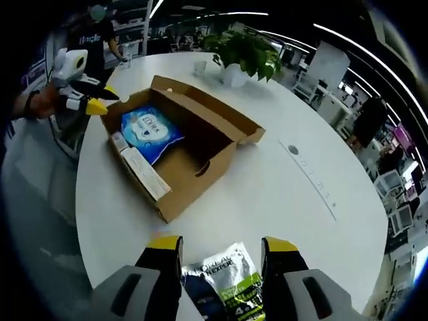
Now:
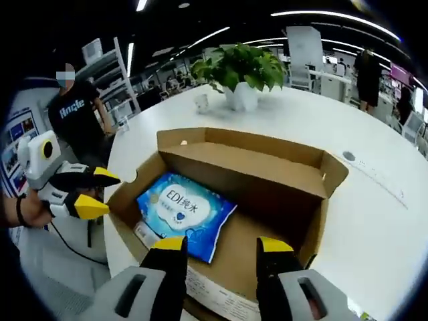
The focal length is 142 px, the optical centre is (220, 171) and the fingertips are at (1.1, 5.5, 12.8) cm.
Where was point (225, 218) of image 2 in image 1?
[173, 141]
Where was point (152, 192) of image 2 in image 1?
[134, 114]
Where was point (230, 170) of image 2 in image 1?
[190, 112]
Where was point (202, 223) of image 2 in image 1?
[158, 140]
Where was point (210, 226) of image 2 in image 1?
[162, 143]
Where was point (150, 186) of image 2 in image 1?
[134, 110]
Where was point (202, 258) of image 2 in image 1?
[149, 160]
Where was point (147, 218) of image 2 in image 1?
[123, 130]
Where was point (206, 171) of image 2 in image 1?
[174, 112]
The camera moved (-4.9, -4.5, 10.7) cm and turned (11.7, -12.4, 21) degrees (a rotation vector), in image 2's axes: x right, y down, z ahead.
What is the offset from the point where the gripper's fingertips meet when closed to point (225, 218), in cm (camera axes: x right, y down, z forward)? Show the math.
Match in image 1: (173, 141)
Lens distortion: too large to triangulate
Depth ≈ 19.5 cm
Right of the camera ≈ 0.8 cm
Down from the camera ≈ 6.7 cm
From the fingertips = (right, down, depth) − fingertips = (0.8, 6.7, 19.5) − (1.1, 5.5, 12.8) = (-0.3, 1.2, 6.7) cm
Between the fingers? no
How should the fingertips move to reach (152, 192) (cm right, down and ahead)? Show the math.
Match in image 1: (134, 114)
Lens distortion: too large to triangulate
Depth ≈ 25.3 cm
Right of the camera ≈ -13.3 cm
Down from the camera ≈ 4.0 cm
From the fingertips = (right, down, depth) − fingertips = (-13.3, 4.0, 25.3) − (1.1, 5.5, 12.8) = (-14.4, -1.5, 12.5) cm
Between the fingers? no
